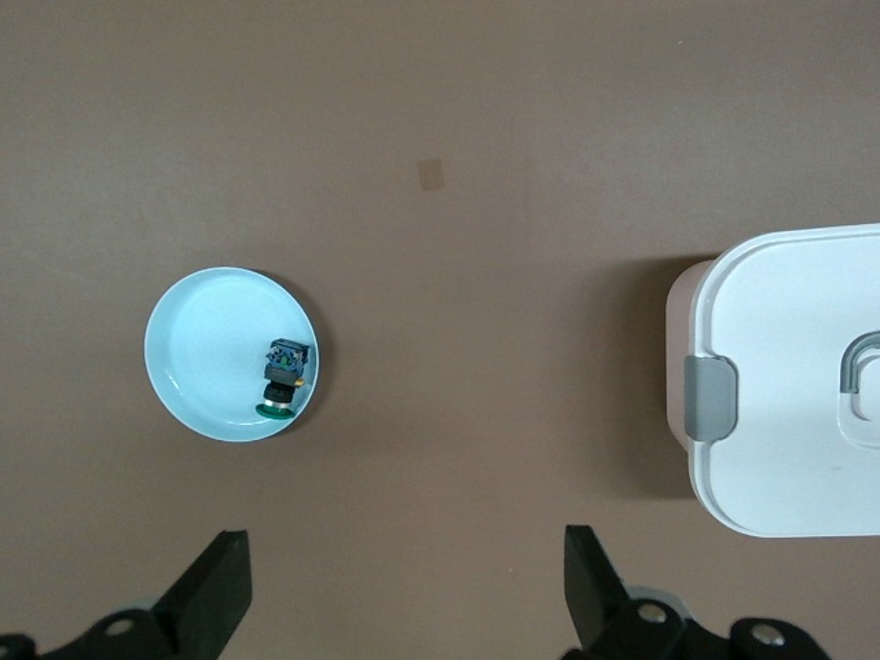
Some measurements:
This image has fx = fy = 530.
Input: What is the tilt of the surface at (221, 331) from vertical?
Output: 88 degrees
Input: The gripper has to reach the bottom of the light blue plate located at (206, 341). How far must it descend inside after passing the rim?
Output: 1.5cm
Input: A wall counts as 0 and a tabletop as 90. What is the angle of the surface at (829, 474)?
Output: 87 degrees
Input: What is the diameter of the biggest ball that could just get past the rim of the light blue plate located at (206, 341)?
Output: 17.6cm
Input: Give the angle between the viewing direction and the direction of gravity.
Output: 9 degrees
